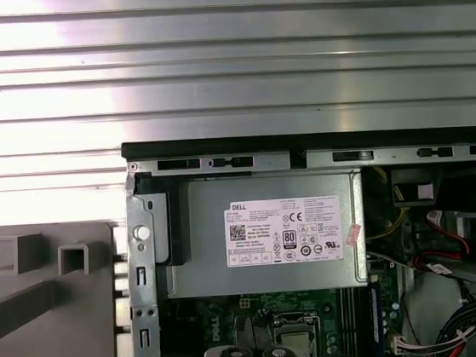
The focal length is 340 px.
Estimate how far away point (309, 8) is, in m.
0.391
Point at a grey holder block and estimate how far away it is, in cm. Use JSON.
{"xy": [28, 259], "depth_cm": 34.6}
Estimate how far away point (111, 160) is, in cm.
37.9
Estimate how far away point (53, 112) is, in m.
0.379
